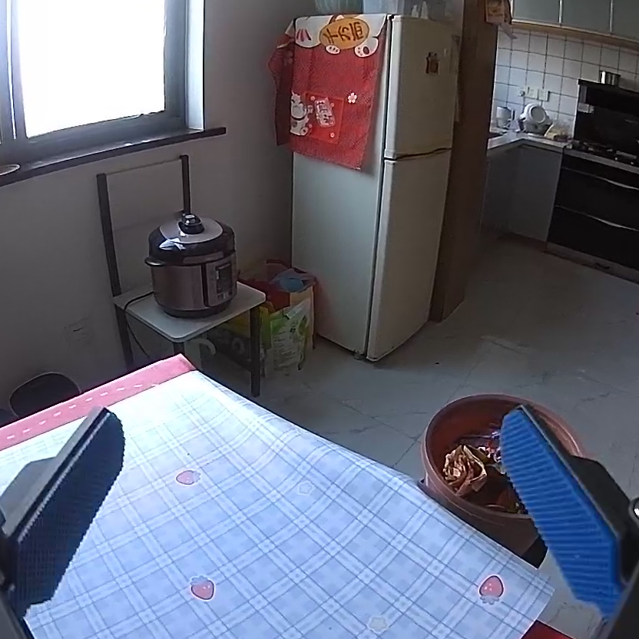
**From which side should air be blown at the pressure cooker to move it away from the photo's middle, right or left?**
Right

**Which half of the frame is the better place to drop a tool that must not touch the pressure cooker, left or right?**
Right

